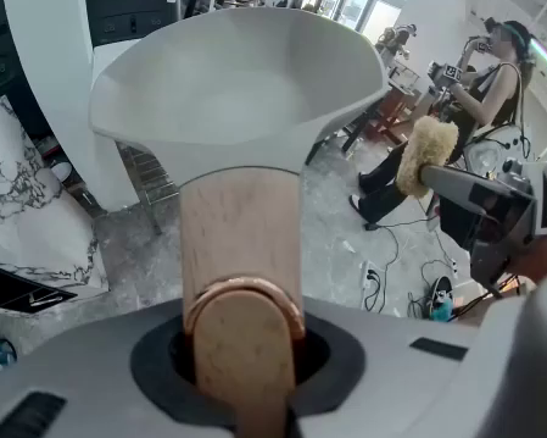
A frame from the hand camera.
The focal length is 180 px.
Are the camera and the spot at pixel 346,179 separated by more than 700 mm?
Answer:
yes
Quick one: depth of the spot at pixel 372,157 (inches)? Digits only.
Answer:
80.7
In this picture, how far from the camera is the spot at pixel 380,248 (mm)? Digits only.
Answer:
1406
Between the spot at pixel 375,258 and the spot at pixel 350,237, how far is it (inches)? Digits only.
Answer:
10.4
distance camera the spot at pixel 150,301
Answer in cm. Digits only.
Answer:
73.8
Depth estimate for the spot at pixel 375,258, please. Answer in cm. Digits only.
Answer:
133.9
